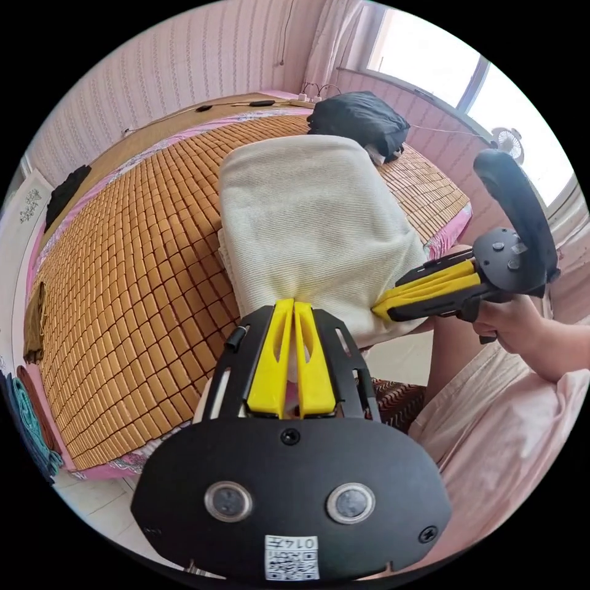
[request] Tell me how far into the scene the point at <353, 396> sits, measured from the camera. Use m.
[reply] 0.06
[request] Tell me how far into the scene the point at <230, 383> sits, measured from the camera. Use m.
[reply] 0.07
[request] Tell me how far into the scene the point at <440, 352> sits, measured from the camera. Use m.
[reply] 0.24
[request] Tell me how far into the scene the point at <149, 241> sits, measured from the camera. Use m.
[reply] 0.25
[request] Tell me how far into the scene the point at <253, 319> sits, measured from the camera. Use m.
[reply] 0.10
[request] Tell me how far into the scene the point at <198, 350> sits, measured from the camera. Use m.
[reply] 0.21
